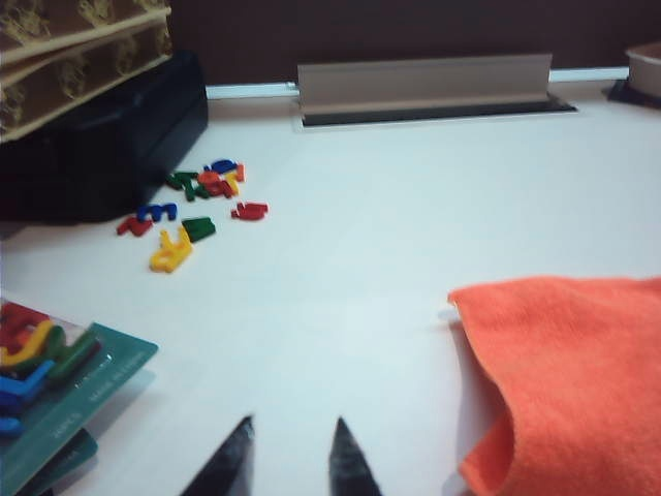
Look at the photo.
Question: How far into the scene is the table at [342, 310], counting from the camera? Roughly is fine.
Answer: 12 inches

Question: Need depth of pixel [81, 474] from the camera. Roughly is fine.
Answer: 9 inches

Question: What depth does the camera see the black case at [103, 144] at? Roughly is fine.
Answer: 15 inches

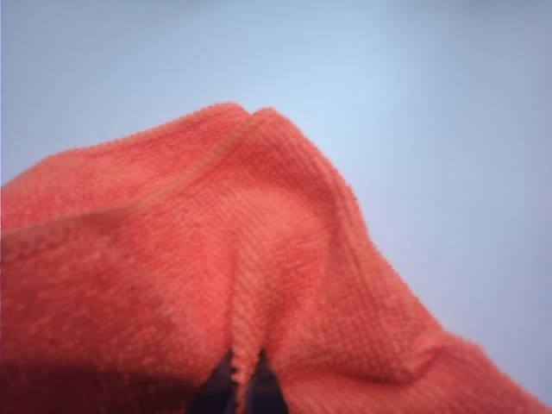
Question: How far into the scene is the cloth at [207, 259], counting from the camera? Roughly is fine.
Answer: 5 inches

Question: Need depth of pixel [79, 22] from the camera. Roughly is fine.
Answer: 7 inches

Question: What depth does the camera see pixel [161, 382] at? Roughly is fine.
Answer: 4 inches

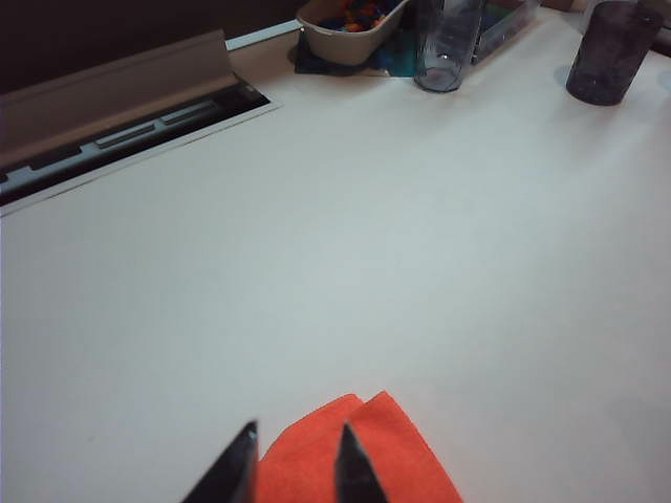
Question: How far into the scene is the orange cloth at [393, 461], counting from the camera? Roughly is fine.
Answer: 11 inches

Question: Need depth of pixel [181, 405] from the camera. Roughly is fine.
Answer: 13 inches

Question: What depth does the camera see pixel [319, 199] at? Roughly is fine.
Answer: 19 inches

